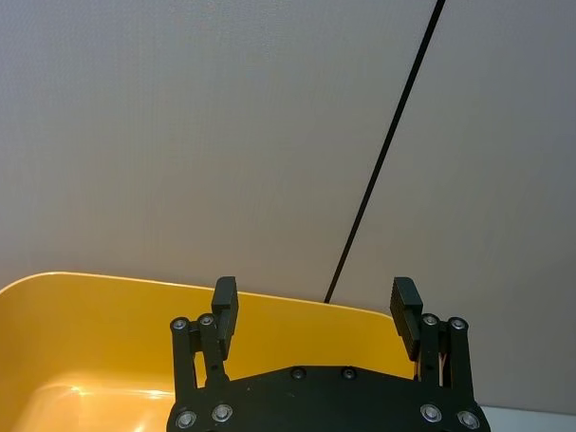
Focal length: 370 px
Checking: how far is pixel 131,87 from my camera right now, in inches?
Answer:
7.9 inches
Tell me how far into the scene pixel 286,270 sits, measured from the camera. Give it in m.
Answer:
0.277 metres
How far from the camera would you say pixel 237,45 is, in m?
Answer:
0.187 metres
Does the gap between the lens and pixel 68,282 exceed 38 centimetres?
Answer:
nope
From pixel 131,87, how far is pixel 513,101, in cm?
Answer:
20.9 centimetres
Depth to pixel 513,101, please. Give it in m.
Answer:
0.203 metres
